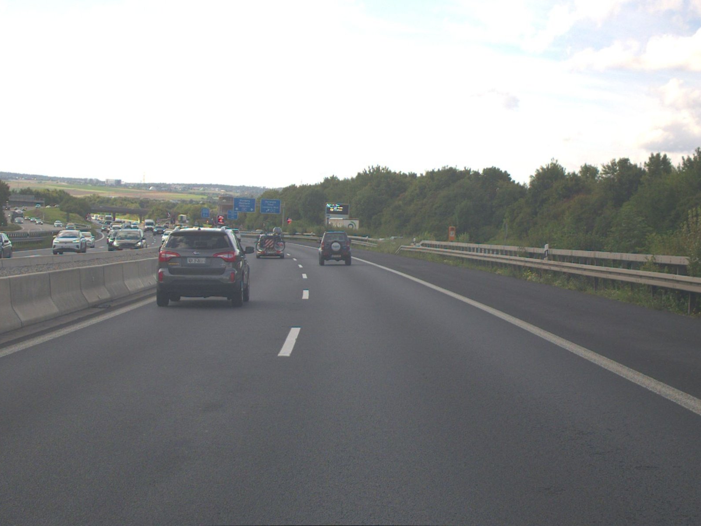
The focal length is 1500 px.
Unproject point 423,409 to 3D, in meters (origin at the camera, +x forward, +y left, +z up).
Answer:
(13.25, -0.64, -1.28)

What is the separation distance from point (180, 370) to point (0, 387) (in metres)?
2.45

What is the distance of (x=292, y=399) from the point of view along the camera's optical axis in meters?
14.0

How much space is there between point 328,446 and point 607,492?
2490 mm

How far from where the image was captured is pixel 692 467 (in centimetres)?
999

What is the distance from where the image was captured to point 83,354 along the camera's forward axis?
18.9m

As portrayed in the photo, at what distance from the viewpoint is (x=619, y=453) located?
10620mm

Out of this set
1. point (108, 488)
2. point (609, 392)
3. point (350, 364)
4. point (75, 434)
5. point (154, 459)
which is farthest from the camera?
point (350, 364)

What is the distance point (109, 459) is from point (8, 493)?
150 centimetres

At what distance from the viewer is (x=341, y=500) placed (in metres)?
8.73

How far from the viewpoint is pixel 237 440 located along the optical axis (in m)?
11.3

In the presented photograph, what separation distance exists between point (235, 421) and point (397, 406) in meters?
1.91

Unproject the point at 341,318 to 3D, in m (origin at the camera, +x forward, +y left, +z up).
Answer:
(27.70, 0.16, -1.00)

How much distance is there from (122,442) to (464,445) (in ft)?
8.24

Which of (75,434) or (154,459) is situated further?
(75,434)

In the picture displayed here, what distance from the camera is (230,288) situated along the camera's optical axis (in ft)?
99.2

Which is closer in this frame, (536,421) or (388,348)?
(536,421)

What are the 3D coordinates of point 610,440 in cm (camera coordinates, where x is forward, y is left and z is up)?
(1136, -196, -133)

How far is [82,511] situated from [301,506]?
1.23m

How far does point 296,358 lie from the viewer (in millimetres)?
18499

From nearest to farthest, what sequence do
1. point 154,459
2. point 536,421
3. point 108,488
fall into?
point 108,488, point 154,459, point 536,421

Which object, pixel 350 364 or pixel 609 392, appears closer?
pixel 609 392

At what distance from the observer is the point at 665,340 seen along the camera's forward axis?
2239cm
